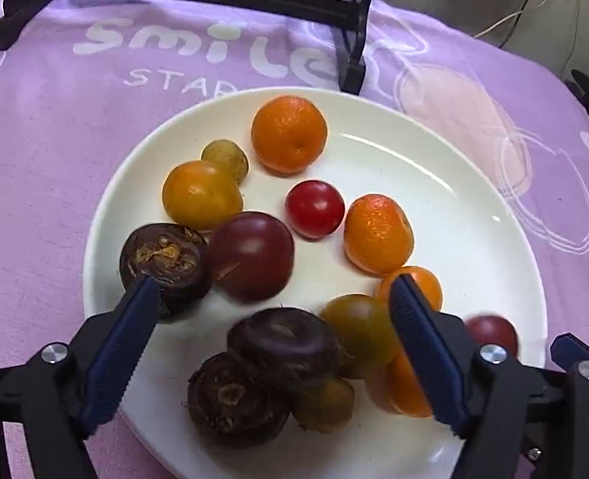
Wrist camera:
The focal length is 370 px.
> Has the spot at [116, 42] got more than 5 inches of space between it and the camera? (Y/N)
Y
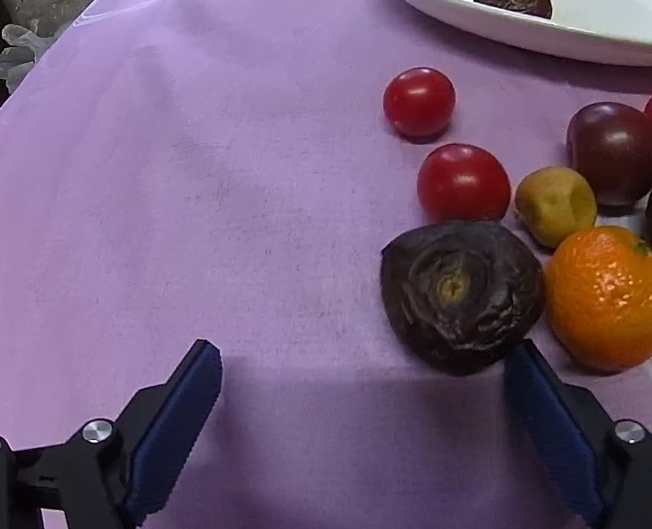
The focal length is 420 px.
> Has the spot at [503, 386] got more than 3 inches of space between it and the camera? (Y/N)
Y
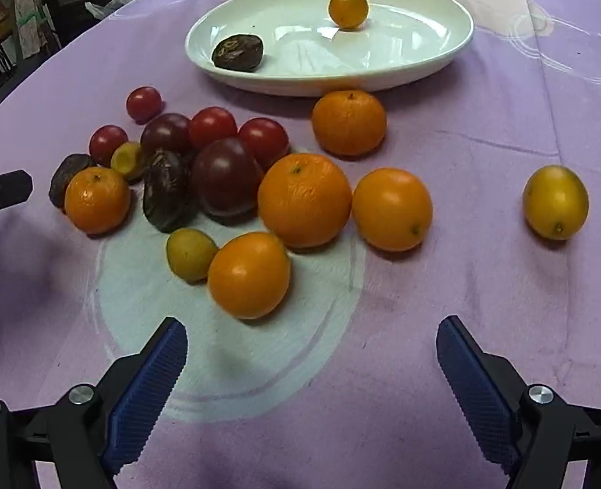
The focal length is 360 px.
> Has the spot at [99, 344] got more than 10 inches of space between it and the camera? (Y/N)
N
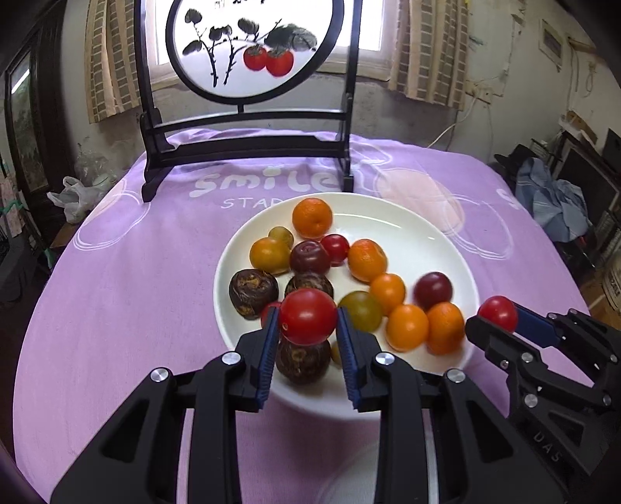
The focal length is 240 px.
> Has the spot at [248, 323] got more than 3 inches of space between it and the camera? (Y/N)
Y
